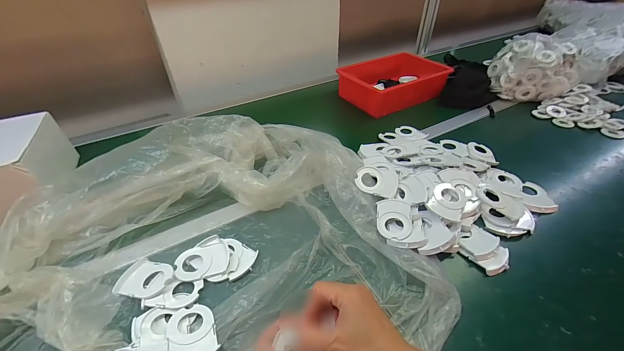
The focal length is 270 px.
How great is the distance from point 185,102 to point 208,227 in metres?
0.789

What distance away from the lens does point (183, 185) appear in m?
0.465

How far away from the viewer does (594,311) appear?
1.135 ft

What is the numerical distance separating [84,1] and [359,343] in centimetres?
164.7

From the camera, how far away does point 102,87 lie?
141.2cm

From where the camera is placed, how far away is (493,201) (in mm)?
465

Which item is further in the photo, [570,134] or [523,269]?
[570,134]

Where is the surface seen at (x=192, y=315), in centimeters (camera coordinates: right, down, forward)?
(-15.7, 18.5, 35.7)

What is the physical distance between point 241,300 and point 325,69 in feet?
3.767

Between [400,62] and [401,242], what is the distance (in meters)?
0.687

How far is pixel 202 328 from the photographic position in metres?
0.340

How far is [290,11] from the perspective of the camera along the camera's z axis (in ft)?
3.685

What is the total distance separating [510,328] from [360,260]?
197 mm

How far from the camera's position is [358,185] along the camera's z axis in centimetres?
49.1

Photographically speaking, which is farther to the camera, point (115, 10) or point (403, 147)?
point (115, 10)

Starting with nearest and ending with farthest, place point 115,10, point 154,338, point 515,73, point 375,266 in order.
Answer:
point 154,338, point 375,266, point 515,73, point 115,10

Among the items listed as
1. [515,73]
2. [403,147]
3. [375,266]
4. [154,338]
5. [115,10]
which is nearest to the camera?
[154,338]

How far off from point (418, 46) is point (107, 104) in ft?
5.199

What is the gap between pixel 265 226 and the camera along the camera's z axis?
47.2 centimetres

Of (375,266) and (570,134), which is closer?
(375,266)

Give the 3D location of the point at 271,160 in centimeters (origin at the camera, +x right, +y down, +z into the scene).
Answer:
(-8.4, -3.2, 57.0)

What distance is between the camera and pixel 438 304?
358 millimetres

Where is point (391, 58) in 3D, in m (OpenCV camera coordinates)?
(0.260, -0.384, 0.888)
